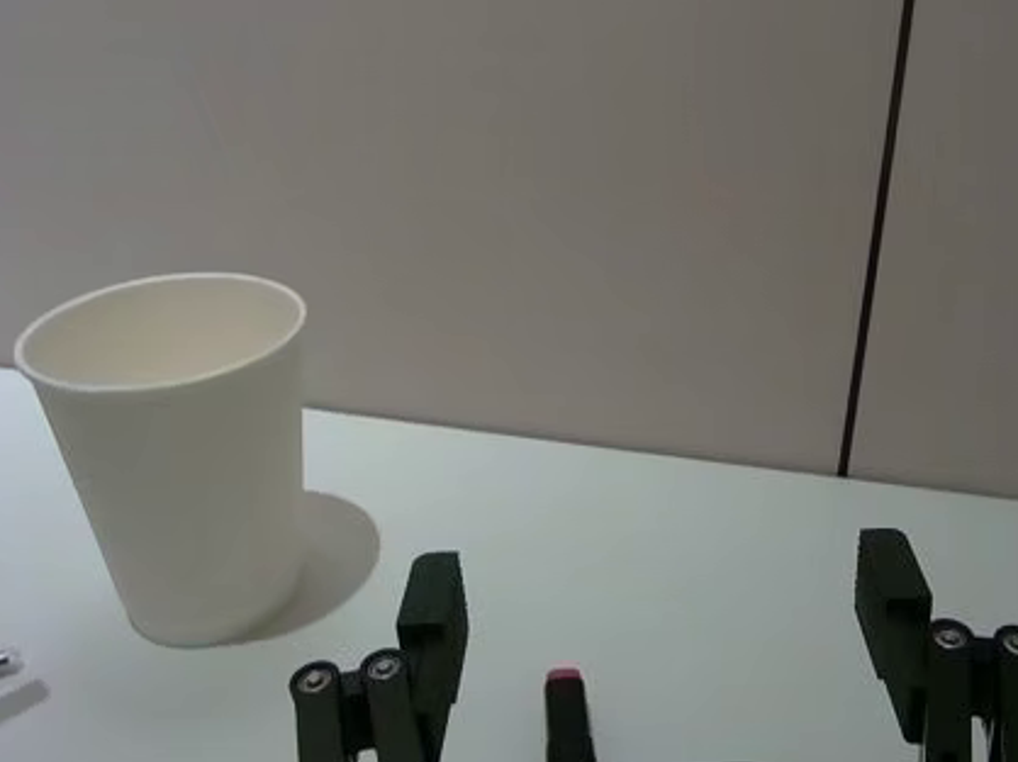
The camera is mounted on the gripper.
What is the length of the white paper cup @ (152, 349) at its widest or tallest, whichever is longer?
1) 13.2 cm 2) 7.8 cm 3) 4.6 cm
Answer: 1
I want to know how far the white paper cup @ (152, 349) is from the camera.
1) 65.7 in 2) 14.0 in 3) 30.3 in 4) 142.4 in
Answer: 2
